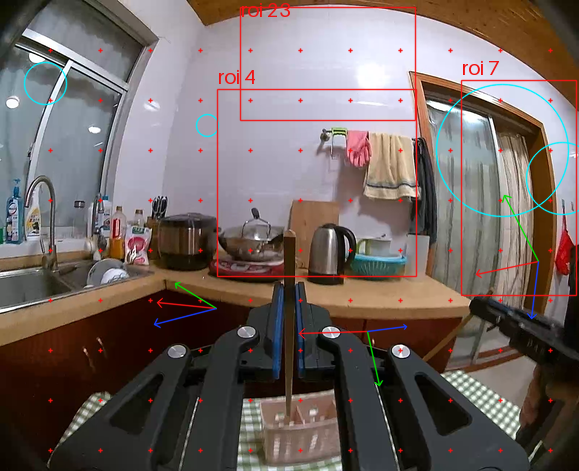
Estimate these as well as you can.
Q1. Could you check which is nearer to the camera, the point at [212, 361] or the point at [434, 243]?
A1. the point at [212, 361]

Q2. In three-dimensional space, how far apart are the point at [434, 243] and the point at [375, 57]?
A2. about 1270 millimeters

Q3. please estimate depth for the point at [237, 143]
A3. about 1278 millimeters

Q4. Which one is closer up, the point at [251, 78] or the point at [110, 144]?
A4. the point at [110, 144]

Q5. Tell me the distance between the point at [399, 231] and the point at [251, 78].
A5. about 1367 millimeters

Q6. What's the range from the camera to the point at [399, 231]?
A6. about 1110 millimeters

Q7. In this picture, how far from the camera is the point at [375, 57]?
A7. about 1094 millimeters

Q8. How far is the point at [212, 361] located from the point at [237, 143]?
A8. about 1393 millimeters

